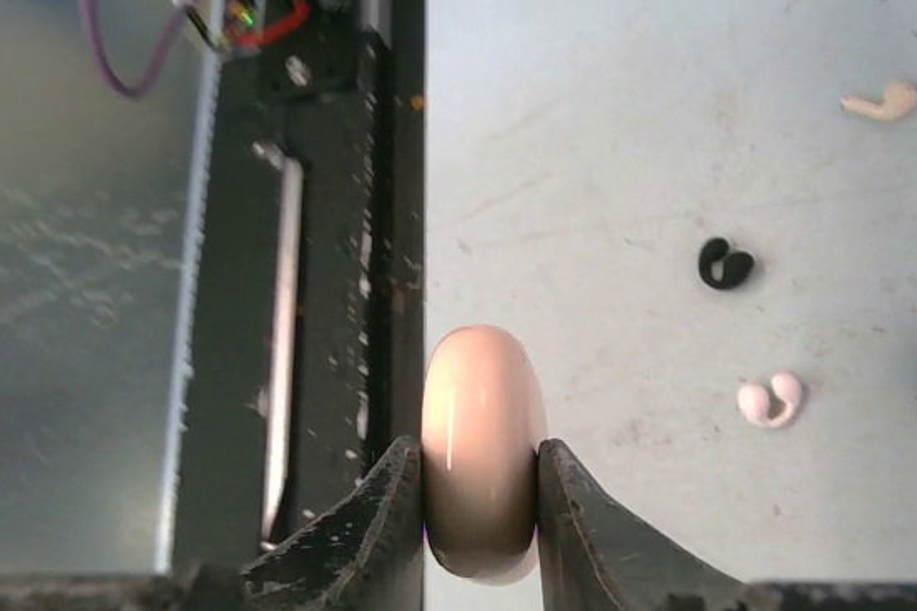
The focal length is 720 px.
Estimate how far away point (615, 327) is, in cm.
35.6
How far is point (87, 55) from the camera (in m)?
0.533
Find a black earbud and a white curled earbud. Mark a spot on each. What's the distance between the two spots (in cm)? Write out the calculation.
Black earbud: pixel (715, 253), depth ≈ 34.1 cm
White curled earbud: pixel (755, 402), depth ≈ 31.5 cm
Gap in the image plane ≈ 7.1 cm
Depth gap = 34.1 − 31.5 = 2.6 cm
Distance = √(gap in the image plane² + depth gap²) = √(7.1² + 2.6²) = 7.6 cm
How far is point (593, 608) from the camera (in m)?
0.069
